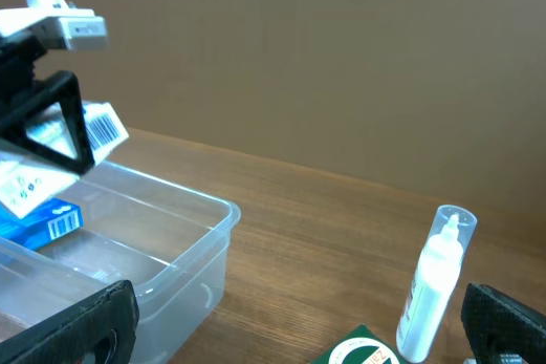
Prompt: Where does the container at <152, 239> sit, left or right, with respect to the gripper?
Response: left

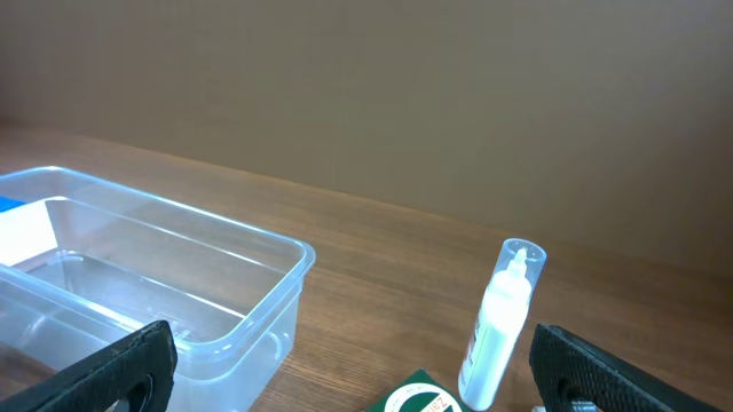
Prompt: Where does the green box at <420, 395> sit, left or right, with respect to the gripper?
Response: right

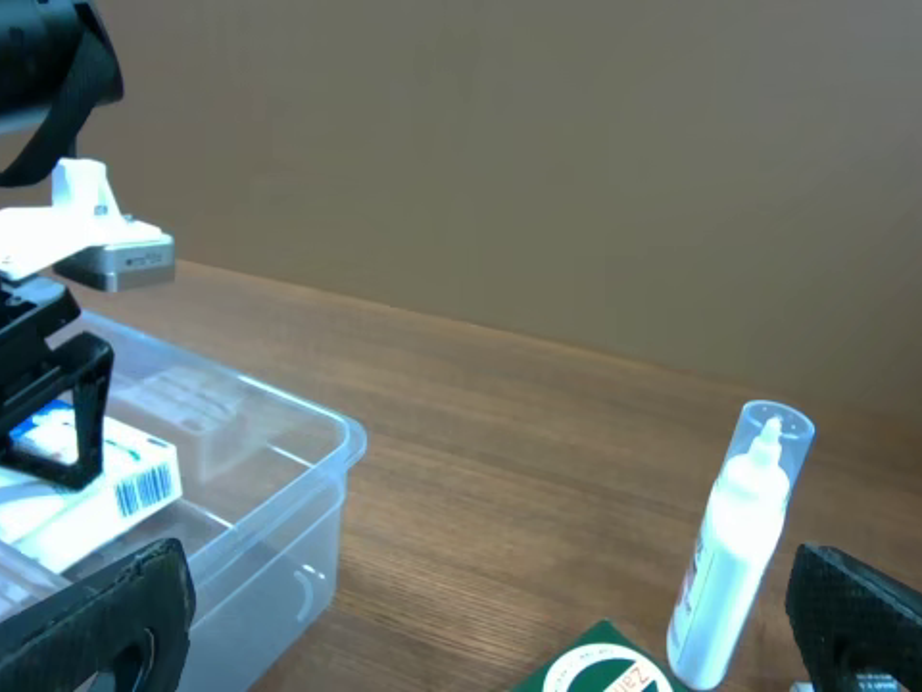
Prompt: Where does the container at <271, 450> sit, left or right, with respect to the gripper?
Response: left

